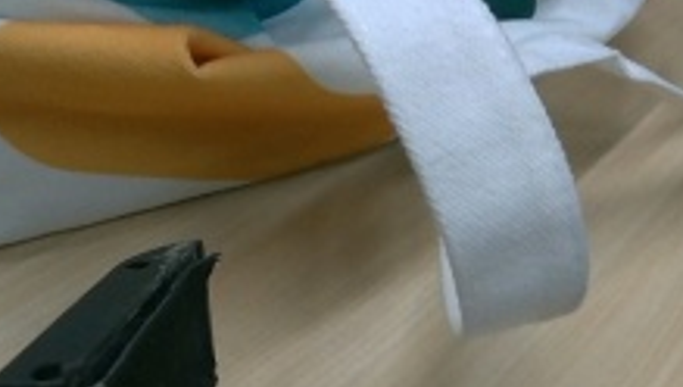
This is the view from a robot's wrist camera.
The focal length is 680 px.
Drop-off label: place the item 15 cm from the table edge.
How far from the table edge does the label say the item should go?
The label says 15 cm from the table edge.
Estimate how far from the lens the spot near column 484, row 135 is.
9.9 cm
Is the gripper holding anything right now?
No, the gripper isn't holding or touching anything.
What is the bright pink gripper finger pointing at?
The gripper finger is black, not pink.
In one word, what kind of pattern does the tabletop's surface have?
Woodgrain
